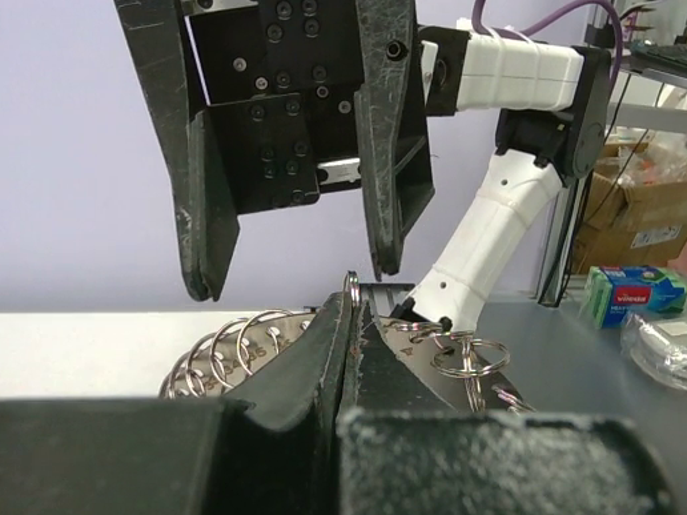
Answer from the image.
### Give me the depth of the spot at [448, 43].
326 mm

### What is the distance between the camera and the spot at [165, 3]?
183 mm

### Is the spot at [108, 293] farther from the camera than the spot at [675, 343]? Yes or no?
yes

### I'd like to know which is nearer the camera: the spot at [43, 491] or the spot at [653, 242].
the spot at [43, 491]

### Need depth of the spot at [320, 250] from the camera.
812 mm

